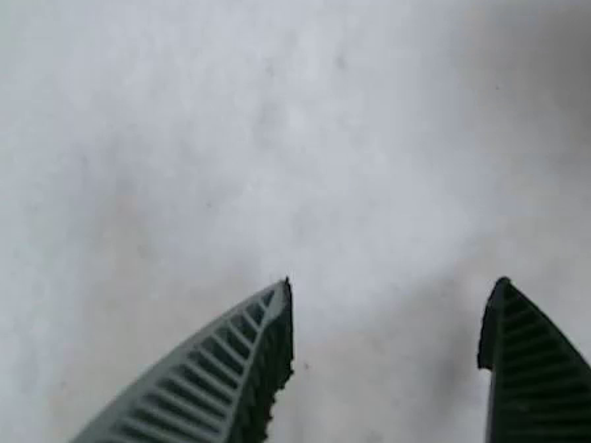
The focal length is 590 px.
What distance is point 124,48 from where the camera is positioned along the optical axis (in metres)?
0.20

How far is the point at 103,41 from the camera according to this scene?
204 mm

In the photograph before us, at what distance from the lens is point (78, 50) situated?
0.685ft

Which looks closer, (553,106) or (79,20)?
(553,106)

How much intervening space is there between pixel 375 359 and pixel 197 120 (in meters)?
0.09

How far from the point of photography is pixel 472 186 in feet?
0.50

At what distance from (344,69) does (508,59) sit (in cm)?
4.5

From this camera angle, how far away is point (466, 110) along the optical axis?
15.6cm

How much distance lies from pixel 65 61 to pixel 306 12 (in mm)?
91

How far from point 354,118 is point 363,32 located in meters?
0.03

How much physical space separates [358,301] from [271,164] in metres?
0.05

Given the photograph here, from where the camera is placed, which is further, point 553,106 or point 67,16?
point 67,16

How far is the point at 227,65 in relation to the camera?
185mm

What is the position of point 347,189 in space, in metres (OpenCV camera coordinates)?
(0.015, -0.009, 0.166)

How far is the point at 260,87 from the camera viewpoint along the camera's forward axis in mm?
180

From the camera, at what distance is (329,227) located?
0.17m

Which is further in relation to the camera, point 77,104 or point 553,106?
point 77,104

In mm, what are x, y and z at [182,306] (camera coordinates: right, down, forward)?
(-34, 26, 184)

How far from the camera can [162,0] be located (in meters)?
0.20

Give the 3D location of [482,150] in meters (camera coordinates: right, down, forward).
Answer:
(0.049, -0.018, 0.153)
